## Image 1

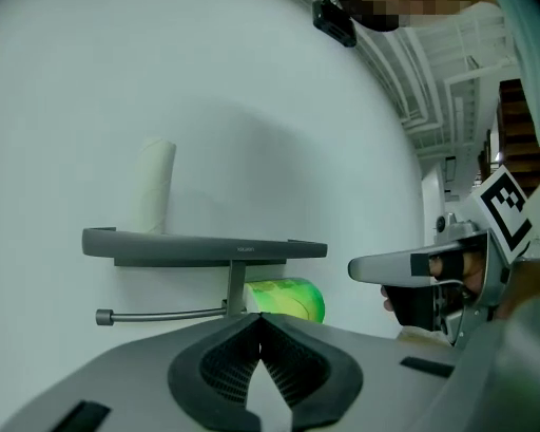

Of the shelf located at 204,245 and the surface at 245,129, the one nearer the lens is the shelf located at 204,245.
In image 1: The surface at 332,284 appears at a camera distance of 386 mm.
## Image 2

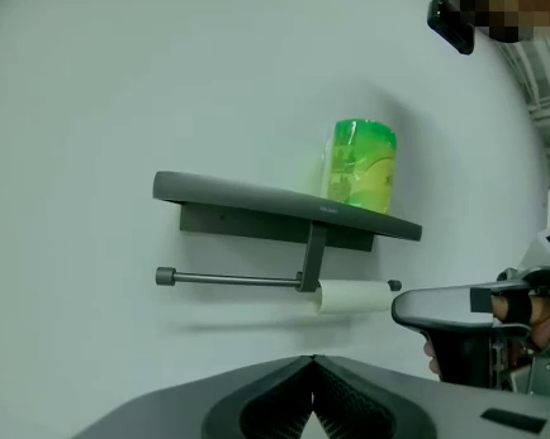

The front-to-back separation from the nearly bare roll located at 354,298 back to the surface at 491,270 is 211 mm.
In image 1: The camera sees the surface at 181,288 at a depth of 191 mm.
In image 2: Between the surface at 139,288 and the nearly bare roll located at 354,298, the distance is 258 mm.
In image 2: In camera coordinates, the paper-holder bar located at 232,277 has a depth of 169 mm.
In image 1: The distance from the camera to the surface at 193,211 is 210 mm.
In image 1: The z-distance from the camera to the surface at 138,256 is 94 mm.
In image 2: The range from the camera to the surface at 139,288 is 213 mm.
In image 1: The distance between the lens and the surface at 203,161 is 221 mm.
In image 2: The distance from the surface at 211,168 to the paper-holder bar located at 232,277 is 137 mm.
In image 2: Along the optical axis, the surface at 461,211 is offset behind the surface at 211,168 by 103 mm.
